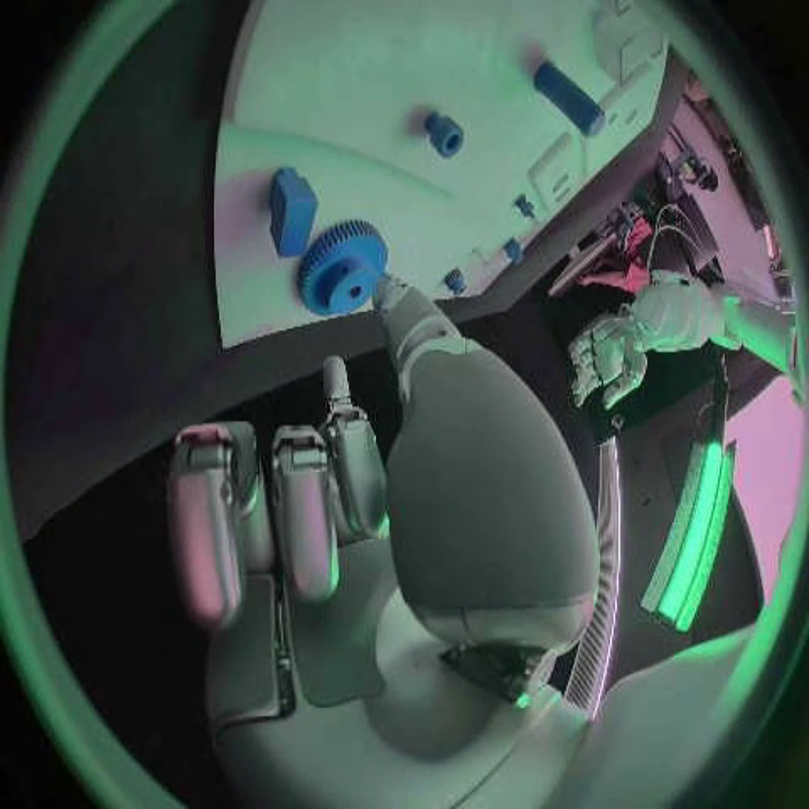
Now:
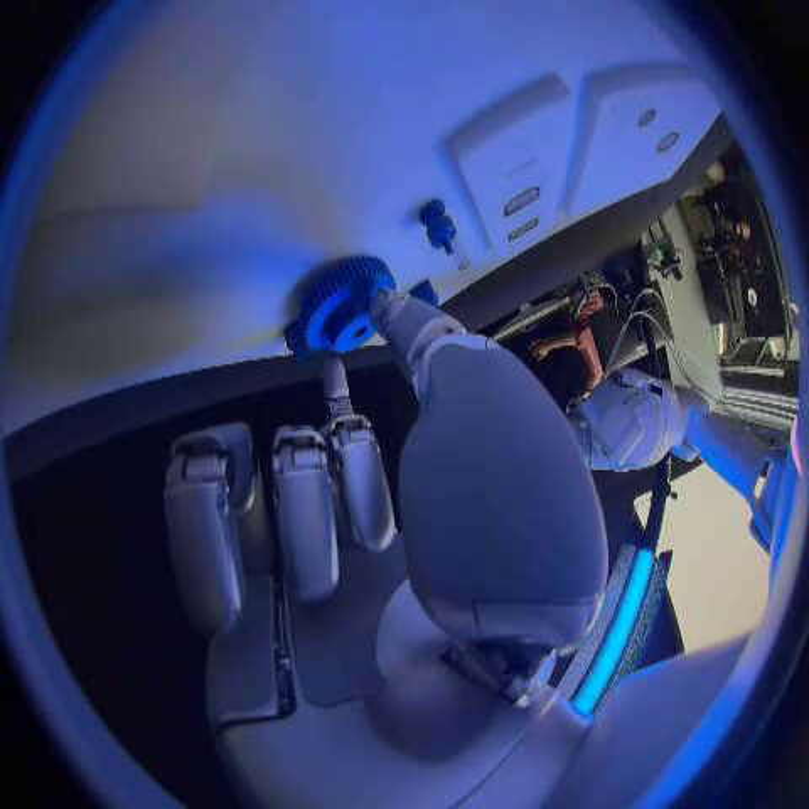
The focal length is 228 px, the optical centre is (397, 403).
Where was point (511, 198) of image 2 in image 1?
[555, 183]
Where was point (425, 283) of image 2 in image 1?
[514, 240]
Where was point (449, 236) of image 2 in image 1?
[531, 209]
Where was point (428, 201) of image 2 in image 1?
[518, 197]
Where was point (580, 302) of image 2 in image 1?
[626, 234]
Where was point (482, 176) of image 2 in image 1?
[543, 181]
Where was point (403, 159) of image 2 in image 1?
[515, 183]
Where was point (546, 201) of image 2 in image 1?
[572, 178]
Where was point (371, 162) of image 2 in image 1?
[505, 187]
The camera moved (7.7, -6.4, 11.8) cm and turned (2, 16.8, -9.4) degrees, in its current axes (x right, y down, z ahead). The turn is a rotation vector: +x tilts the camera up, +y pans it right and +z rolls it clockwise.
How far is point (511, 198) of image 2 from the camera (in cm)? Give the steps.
Match in image 1: (555, 183)
Lens distortion: too large to triangulate
Depth ≈ 9.3 cm
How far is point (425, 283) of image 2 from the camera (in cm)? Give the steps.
Match in image 1: (514, 240)
Lens distortion: too large to triangulate
Depth ≈ 17.4 cm
